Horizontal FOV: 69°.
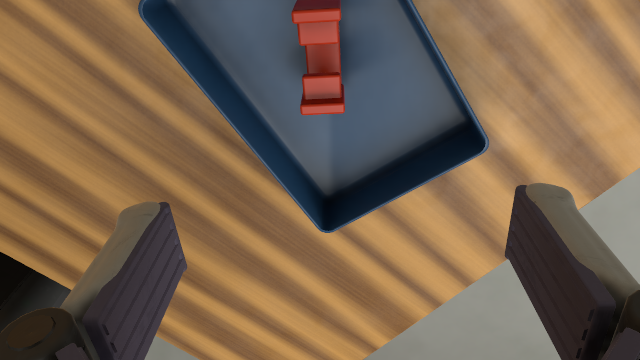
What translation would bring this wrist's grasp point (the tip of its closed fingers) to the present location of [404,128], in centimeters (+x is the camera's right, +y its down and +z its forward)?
(6.4, -5.6, 24.8)

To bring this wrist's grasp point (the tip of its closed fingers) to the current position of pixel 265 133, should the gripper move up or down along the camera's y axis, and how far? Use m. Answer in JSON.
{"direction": "up", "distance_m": 0.052}

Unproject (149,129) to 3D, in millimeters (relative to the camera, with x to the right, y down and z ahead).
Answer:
(-146, -43, 396)

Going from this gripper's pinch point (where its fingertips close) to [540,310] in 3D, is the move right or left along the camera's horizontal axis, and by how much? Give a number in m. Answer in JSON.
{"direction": "right", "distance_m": 0.048}

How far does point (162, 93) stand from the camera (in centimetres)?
37.9

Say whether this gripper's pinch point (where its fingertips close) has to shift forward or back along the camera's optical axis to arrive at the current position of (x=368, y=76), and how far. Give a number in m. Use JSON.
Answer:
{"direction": "forward", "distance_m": 0.227}

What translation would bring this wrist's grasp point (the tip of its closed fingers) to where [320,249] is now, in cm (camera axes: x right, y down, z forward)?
(-0.6, 5.5, 32.1)

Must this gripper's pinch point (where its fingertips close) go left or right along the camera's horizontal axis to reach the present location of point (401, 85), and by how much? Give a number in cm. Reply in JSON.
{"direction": "right", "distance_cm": 5.8}

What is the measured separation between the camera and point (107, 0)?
34.3cm

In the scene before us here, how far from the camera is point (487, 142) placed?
33.6cm

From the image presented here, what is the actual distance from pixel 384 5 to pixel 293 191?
0.509 feet

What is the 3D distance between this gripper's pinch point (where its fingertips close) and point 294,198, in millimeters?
233

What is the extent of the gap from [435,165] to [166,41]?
0.215 m

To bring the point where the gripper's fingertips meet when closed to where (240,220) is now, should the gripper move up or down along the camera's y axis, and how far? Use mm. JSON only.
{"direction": "down", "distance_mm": 25}

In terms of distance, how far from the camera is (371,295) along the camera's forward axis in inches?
19.12

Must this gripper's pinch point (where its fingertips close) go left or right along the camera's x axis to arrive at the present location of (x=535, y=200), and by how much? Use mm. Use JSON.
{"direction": "right", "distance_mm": 49}

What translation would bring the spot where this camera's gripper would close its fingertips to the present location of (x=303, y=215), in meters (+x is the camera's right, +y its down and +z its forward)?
(-0.022, 0.020, 0.301)

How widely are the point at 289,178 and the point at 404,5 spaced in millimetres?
157

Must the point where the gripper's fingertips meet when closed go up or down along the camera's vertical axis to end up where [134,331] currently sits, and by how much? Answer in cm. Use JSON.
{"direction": "down", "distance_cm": 2.2}

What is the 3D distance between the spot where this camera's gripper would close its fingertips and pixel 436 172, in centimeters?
23.4
